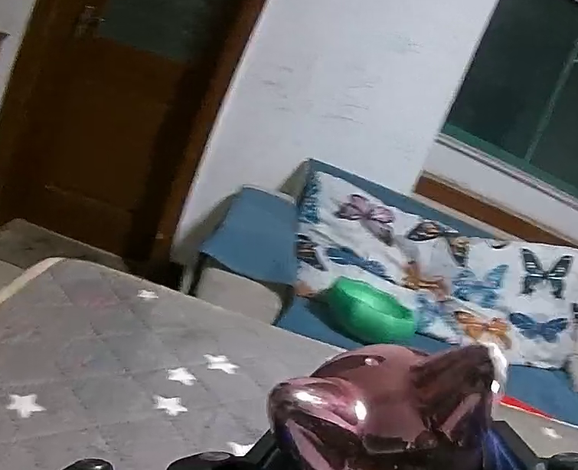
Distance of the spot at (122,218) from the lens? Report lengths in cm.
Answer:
Approximately 232.0 cm.
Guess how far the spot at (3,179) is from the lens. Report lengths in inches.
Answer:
That's 81.5 in.
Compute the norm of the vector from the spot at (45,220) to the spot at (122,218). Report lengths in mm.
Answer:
It's about 365 mm.
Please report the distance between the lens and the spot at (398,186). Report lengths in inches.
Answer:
The depth is 81.5 in.
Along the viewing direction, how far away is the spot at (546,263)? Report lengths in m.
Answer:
Its depth is about 1.892 m.
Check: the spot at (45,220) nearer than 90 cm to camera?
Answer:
no
